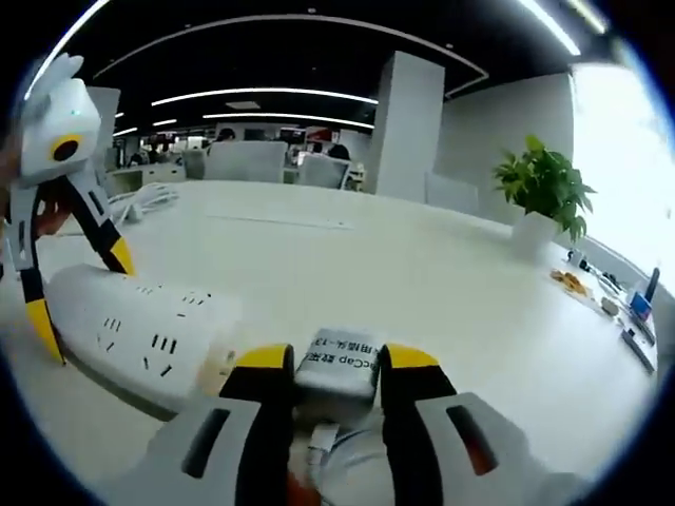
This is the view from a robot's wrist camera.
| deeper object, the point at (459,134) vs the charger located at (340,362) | point at (459,134) |
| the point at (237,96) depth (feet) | 12 |
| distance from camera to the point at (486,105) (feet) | 6 |
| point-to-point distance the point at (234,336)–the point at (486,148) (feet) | 10 |
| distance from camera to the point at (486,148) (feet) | 7 |
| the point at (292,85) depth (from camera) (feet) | 12 |
